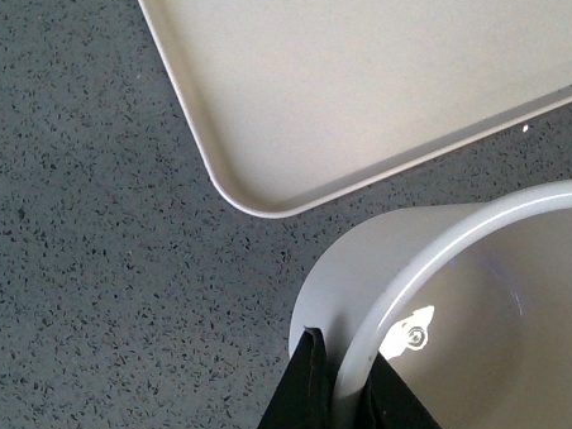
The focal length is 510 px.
| lens-to-point at <87, 373> distance (centimetres) | 24 |
| lens-to-point at <37, 53> distance (centimetres) | 28 |
| lens-to-point at <416, 171> distance (centimetres) | 27 |
| lens-to-point at <115, 305> distance (centimetres) | 25 |
| lens-to-point at <128, 105> distance (centimetres) | 28 |
| lens-to-point at <462, 308> distance (centimetres) | 17 |
| the point at <444, 198> distance to camera (centimetres) | 27 |
